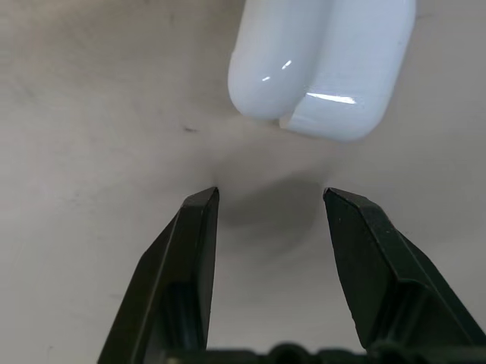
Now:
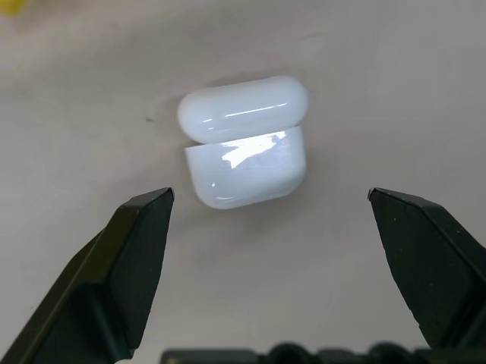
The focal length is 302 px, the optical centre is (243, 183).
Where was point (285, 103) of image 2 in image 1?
moved
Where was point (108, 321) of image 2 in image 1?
on the gripper
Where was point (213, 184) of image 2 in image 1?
moved
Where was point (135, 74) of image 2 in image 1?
[186, 66]
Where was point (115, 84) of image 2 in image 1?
[157, 80]
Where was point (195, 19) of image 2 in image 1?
out of view
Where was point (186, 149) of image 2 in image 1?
moved
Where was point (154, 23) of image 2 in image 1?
out of view
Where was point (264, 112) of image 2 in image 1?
moved
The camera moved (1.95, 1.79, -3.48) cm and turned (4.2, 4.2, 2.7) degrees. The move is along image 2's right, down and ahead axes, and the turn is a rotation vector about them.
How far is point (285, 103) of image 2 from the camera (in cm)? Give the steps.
Match in image 1: it moved, so can't triangulate
Depth by eye ≈ 11.4 cm
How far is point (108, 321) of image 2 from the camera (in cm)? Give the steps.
Match in image 1: it moves with the camera, so can't triangulate
Depth by eye ≈ 6.3 cm
